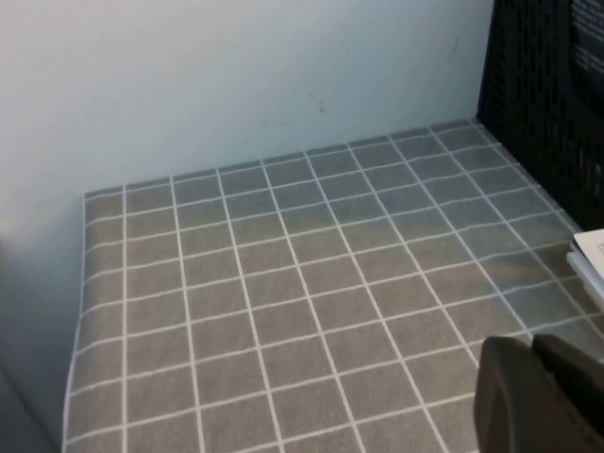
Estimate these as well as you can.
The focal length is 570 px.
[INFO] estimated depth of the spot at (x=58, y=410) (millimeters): 803
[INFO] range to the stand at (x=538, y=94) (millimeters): 542
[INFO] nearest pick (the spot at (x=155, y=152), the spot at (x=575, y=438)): spot at (x=575, y=438)
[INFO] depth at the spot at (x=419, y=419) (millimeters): 370
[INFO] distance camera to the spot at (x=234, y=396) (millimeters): 390
